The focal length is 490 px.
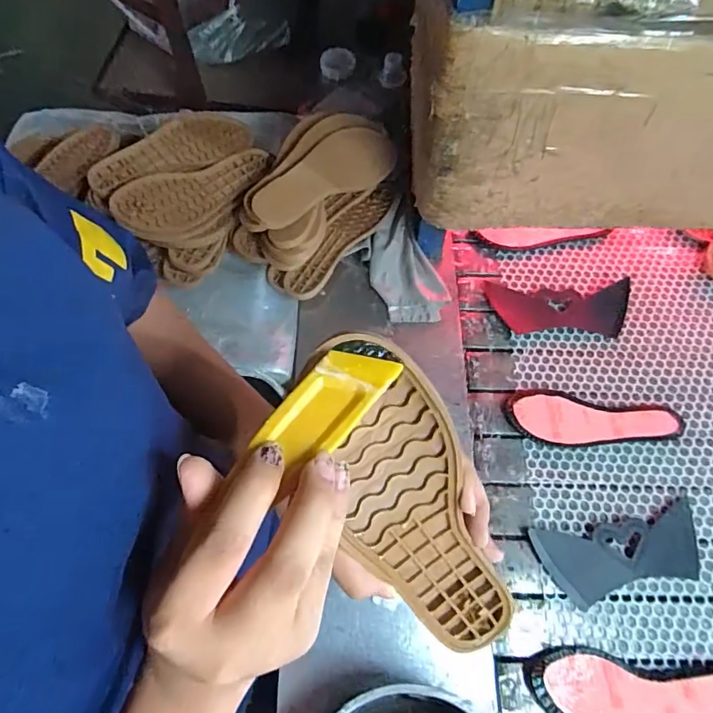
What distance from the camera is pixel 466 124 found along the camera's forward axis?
1.703ft

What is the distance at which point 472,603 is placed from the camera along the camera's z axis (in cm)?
32.4

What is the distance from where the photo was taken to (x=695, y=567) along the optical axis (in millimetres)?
602

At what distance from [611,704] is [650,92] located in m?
0.64

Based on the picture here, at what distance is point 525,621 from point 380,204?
610 mm

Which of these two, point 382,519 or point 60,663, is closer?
point 60,663

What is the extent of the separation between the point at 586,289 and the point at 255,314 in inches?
20.24

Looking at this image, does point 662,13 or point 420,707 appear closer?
point 662,13

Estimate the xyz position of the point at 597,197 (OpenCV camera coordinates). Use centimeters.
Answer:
(30.0, -19.8, 60.7)

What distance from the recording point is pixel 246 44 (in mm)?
1104

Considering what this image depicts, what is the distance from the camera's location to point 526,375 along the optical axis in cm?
71.2

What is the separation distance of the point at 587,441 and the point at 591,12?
1.602 ft

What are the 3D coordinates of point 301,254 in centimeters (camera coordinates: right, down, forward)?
(-7.5, -13.9, 66.6)

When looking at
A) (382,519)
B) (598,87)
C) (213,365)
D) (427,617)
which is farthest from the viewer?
(598,87)

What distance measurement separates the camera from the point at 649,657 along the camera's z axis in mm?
561

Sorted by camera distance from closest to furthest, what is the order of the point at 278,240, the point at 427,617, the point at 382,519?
the point at 382,519 < the point at 427,617 < the point at 278,240

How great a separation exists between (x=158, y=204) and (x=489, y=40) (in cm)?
44.6

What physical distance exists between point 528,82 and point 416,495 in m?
0.42

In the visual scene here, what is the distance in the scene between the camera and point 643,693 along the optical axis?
0.54 m

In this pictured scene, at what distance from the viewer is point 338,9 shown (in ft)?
3.58

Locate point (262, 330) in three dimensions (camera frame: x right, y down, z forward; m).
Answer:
(-0.138, -0.037, 0.713)

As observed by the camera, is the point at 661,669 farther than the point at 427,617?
Yes

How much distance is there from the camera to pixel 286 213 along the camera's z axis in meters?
0.65
